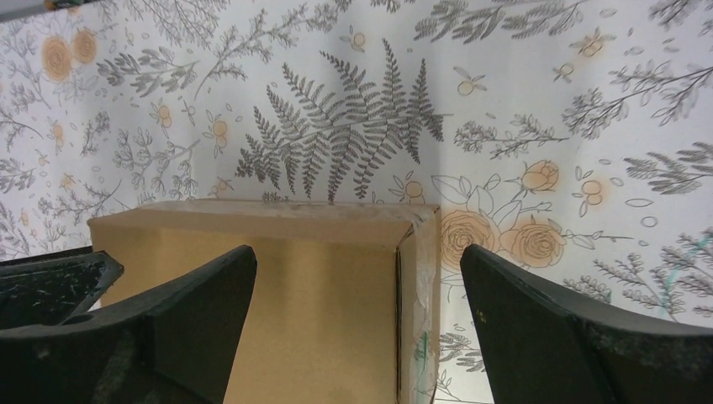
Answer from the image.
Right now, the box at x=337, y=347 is 1.6 inches from the gripper tips.
